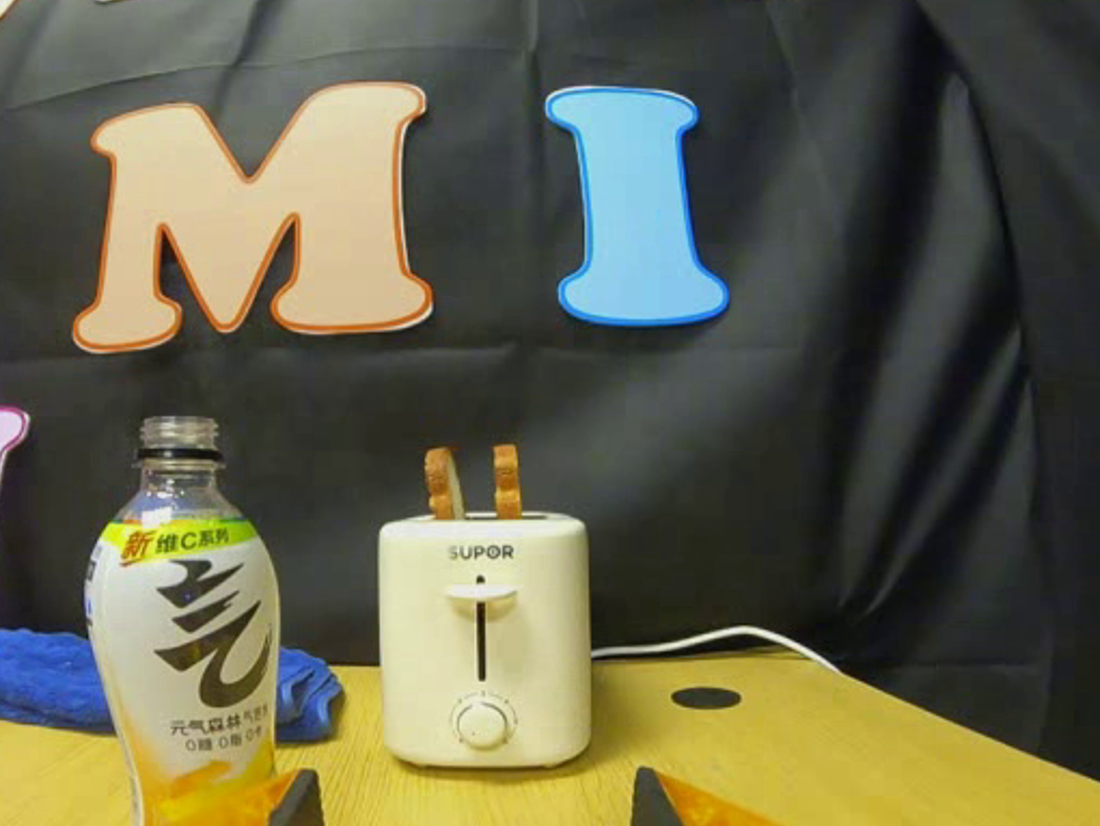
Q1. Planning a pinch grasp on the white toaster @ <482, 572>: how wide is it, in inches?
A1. 4.9 in

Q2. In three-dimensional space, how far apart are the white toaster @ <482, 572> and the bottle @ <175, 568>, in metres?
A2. 0.228 m

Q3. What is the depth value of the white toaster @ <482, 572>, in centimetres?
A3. 38.7 cm

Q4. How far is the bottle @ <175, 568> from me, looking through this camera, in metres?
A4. 0.177 m

